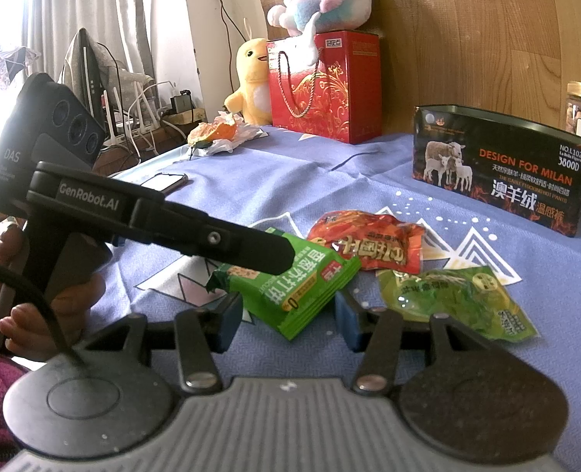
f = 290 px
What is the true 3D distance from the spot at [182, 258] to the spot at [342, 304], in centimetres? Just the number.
15.8
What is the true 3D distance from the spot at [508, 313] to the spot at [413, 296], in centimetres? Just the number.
6.2
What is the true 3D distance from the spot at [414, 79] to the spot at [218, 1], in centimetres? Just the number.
61.2
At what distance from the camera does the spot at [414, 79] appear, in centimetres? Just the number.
42.6
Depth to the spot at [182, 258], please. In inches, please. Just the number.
8.9
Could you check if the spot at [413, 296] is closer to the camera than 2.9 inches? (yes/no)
no
